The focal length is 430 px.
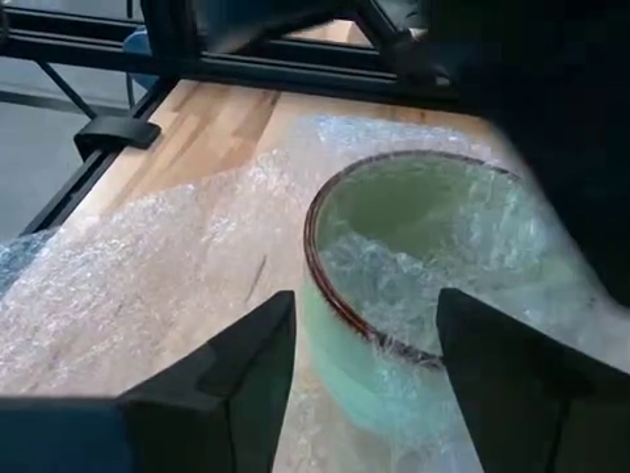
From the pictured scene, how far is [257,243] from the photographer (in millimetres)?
255

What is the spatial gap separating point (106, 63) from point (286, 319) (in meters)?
0.38

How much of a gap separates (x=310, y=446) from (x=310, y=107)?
273mm

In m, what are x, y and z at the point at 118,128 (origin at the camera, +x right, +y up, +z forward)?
(-0.140, 0.078, 0.312)

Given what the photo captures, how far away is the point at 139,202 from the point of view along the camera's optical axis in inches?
10.67

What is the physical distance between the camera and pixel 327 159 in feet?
1.03

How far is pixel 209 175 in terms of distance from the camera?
0.29 m

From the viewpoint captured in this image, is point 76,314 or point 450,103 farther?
point 450,103

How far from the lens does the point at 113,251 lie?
24.5 cm

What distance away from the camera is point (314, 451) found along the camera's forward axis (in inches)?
6.94

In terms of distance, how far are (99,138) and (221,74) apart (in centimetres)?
12.7

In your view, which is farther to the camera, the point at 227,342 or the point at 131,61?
the point at 131,61

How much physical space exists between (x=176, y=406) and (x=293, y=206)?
0.787ft

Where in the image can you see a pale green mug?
[419, 268]

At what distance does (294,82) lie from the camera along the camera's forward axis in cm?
37.7

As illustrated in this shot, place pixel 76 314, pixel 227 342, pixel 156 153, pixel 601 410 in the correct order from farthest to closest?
pixel 156 153, pixel 76 314, pixel 227 342, pixel 601 410

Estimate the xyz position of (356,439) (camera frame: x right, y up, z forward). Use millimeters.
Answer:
(18, -86, 179)

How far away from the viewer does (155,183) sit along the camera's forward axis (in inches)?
11.21
